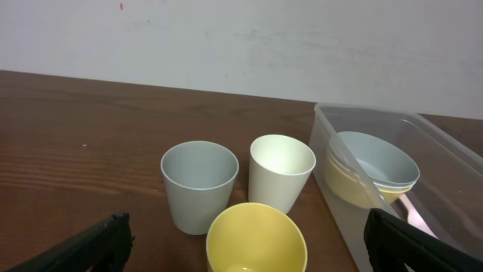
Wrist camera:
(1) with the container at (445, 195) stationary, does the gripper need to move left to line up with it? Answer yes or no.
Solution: No
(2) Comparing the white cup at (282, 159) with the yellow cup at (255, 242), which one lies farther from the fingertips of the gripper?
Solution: The white cup
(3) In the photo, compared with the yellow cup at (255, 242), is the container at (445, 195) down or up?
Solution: Up
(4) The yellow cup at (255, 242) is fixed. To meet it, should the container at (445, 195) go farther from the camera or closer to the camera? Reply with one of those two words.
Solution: Closer
